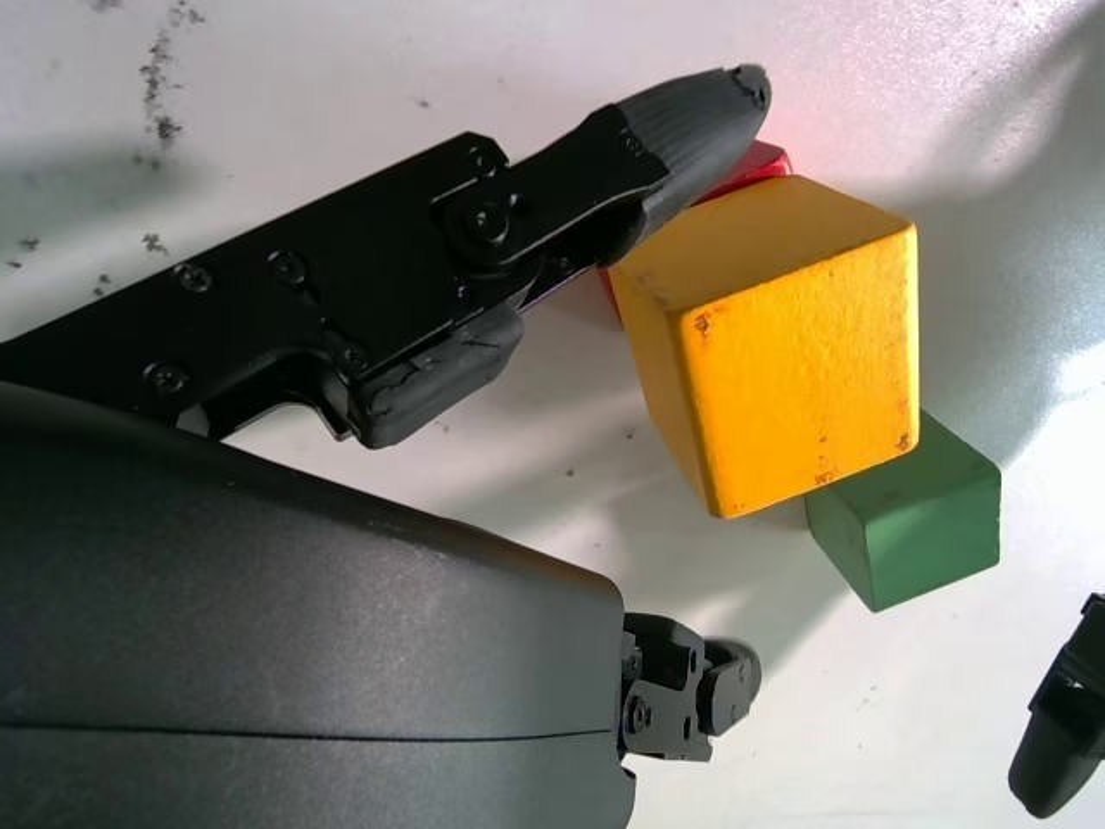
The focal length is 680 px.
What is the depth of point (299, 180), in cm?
17.9
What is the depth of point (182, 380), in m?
0.07
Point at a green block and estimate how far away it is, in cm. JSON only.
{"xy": [907, 527], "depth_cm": 21.5}
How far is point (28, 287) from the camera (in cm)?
18.0
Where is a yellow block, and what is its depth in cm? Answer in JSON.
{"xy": [769, 306], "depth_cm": 11.4}
